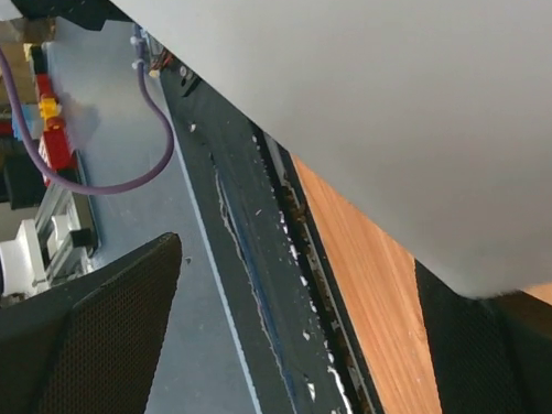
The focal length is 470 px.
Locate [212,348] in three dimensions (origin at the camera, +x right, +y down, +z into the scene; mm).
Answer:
(-63, 142, 490)

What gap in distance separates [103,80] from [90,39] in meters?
0.070

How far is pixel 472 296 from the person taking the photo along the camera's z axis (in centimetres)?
9.4

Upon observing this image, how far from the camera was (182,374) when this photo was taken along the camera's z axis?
0.566 metres

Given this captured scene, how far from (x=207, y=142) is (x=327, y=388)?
0.235 meters

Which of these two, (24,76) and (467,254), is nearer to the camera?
(467,254)

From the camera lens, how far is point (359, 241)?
0.305 m

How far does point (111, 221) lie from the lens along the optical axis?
2.289 ft

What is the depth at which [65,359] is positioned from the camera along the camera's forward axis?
0.087 metres

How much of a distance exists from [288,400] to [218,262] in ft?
0.448

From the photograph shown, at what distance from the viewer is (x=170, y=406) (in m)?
0.611

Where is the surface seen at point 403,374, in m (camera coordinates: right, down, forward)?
(0.079, 0.103, 0.291)

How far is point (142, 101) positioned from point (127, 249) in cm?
21.5

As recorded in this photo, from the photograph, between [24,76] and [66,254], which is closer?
[66,254]

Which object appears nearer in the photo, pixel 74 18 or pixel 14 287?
pixel 74 18

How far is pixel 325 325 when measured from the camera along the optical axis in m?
0.350

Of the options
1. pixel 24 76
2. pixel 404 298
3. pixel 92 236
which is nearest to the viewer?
pixel 404 298

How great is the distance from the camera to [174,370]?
0.585 m

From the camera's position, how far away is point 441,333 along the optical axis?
115 mm

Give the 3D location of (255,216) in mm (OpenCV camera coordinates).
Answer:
(-16, 7, 400)

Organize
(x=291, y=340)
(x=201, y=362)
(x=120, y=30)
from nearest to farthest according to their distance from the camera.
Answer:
(x=291, y=340), (x=201, y=362), (x=120, y=30)

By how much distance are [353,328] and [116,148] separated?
0.439m

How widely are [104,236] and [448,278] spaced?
699 millimetres
